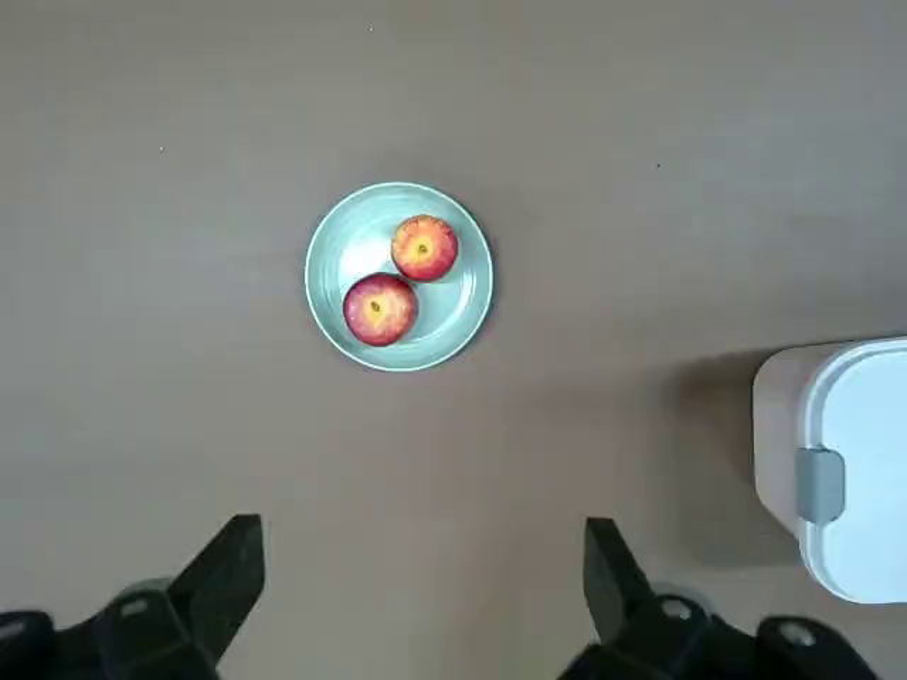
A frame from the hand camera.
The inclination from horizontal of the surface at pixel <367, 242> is 4 deg.
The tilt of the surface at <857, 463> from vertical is 90 deg.
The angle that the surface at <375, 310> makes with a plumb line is 89 deg.
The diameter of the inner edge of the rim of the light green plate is 18.9cm.
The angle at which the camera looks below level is 84 deg.
